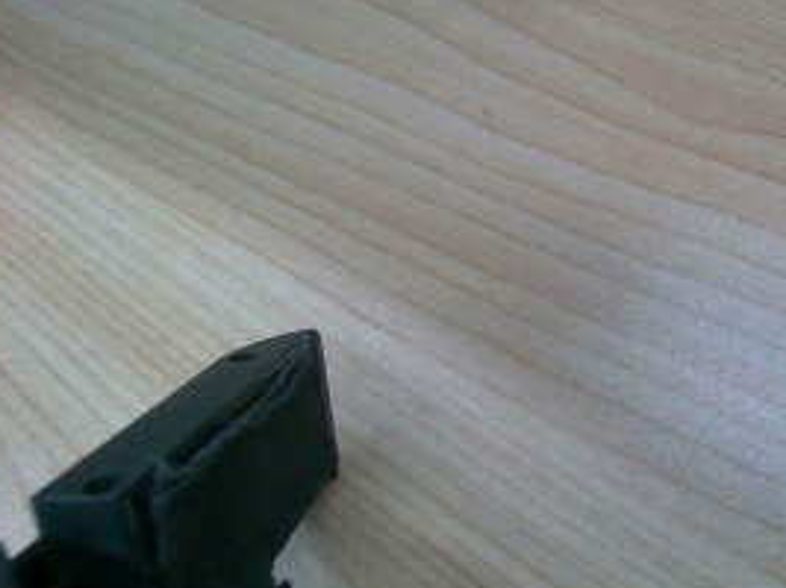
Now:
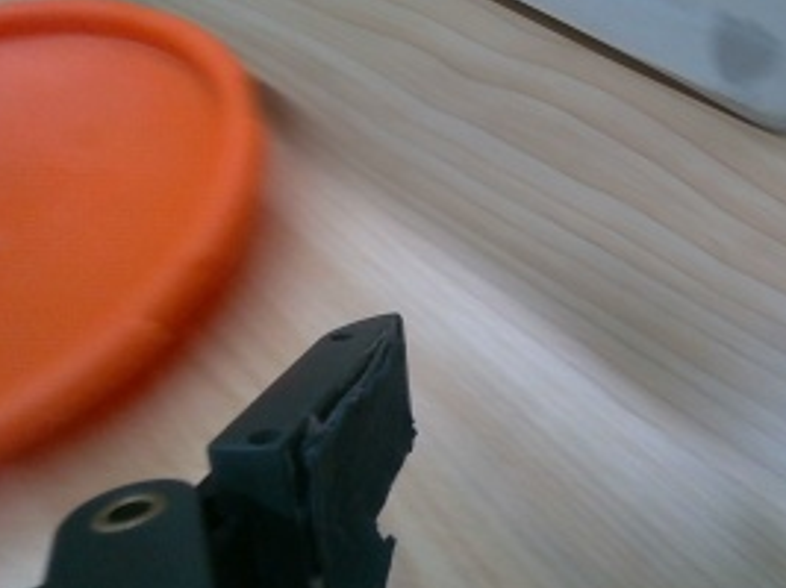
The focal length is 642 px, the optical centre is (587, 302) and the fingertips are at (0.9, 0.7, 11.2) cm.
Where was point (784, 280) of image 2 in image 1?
[568, 144]
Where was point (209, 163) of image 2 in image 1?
out of view
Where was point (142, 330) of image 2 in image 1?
out of view
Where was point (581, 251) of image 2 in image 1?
[314, 136]
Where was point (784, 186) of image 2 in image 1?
[568, 36]
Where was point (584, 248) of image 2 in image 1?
[318, 132]
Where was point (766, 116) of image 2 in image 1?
out of view
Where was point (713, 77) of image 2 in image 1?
out of view
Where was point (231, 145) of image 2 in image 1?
out of view
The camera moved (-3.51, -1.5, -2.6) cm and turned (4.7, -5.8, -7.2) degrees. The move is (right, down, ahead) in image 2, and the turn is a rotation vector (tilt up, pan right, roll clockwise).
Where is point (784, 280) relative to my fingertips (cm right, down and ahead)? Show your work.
Same point in image 1: (568, 144)
Lens distortion: small
Without the rotation = (568, 144) rotated by (-4.7, 5.8, 7.2) degrees = (649, 201)
Parallax in x = 649 - 784 = -135 px
Pixels from centre = 649 - 587 = 62 px
Depth = (focal length · move right - pixels from centre · move ahead) / parallax = (642 · (-3.51) - 62 · (-2.6)) / (-135) = (-2253.42 - (-161.2)) / (-135) = -2092.22 / (-135) = 15.5 cm
Right of the camera = (x - centre x) · depth / focal length = (784 - 587) · 15.5 / 642 = 4.8 cm
Down from the camera = (y - centre y) · depth / focal length = (280 - 302) · 15.5 / 642 = -0.5 cm
From the fingertips = (right, down, depth) - fingertips = (4.8, -0.5, 15.5) - (0.9, 0.7, 11.2) = (3.9, -1.2, 4.3) cm
Would the fingertips close on that exact spot? no
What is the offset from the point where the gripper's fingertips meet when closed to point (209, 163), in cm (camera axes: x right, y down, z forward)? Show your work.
Same point in image 1: out of view, so can't triangulate
Depth by eye ≈ 16.7 cm
Right of the camera = (x - centre x) · depth / focal length = (209 - 587) · 16.7 / 642 = -9.8 cm
Down from the camera = (y - centre y) · depth / focal length = (163 - 302) · 16.7 / 642 = -3.6 cm
From the fingertips = (right, down, depth) - fingertips = (-9.8, -3.6, 16.7) - (0.9, 0.7, 11.2) = (-10.7, -4.3, 5.5) cm
Would the fingertips close on that exact spot? no
